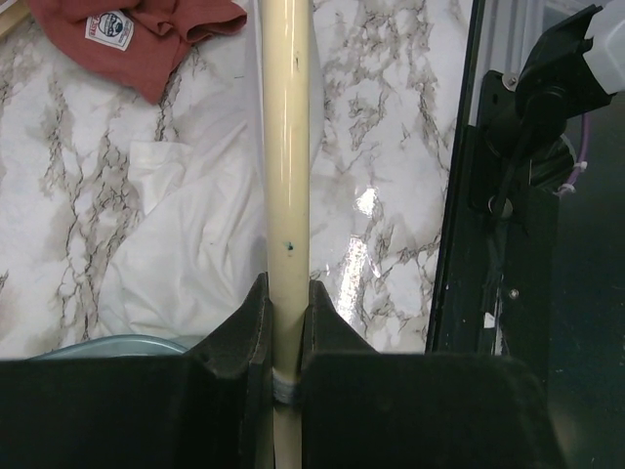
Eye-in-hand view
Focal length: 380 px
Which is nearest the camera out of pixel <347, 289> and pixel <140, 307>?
pixel <140, 307>
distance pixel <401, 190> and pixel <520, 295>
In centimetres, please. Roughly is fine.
about 17 centimetres
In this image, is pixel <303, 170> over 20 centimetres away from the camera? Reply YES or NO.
NO
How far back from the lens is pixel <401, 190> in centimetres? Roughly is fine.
about 42 centimetres
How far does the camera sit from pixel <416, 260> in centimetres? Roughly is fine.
about 40 centimetres
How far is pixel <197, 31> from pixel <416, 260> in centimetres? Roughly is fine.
about 33 centimetres
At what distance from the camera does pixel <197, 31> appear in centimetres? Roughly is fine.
about 40 centimetres
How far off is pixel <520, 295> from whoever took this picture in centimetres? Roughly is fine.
about 41 centimetres
